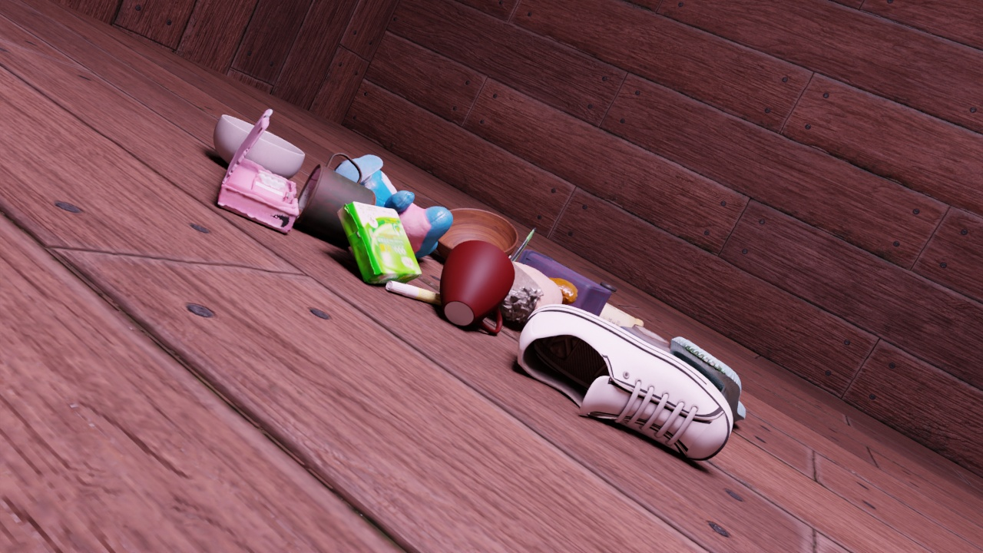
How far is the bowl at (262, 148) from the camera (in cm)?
106.4
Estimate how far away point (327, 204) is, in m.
0.868
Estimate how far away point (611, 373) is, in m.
0.693
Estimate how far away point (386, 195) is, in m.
0.999
